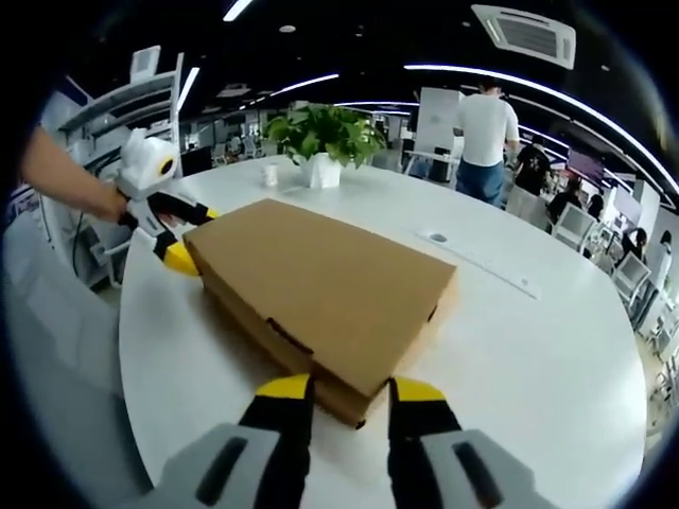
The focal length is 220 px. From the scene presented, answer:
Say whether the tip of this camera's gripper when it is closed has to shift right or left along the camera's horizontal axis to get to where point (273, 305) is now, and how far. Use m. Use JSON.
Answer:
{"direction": "left", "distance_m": 0.062}

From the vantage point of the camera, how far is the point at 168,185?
0.728ft

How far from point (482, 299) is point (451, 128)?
5463 mm

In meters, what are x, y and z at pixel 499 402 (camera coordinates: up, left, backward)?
(-0.135, -0.158, -0.166)

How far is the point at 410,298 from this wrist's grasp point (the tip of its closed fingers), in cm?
5.3

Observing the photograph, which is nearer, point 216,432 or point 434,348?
point 216,432

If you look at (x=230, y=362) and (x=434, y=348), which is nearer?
(x=230, y=362)

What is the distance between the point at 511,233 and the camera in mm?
555

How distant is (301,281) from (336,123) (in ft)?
1.979

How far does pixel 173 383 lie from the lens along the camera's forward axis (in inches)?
6.29

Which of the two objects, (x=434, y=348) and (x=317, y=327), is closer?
(x=317, y=327)

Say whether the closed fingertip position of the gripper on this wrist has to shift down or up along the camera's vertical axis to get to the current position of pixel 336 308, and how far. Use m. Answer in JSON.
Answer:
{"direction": "up", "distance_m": 0.034}

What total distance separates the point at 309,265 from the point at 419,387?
0.406ft

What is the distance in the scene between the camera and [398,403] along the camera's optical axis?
82mm

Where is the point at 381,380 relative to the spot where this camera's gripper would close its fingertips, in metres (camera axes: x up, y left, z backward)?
(0.003, -0.005, 0.027)

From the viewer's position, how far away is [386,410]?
0.560 ft

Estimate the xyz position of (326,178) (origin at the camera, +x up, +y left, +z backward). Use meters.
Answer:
(0.318, 0.075, -0.697)

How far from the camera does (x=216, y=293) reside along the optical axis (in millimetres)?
211

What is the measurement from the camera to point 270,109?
5060mm

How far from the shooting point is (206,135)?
177.76 inches

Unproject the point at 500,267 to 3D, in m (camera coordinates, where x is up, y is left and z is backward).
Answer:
(0.012, -0.309, -0.382)

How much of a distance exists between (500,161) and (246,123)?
6659mm

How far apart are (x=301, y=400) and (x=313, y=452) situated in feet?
0.339

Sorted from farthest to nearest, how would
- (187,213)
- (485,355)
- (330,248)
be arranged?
(187,213)
(485,355)
(330,248)

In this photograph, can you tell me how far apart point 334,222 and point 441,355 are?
0.192 meters

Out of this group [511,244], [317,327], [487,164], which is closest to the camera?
[317,327]

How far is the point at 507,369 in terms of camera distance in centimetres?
19.9
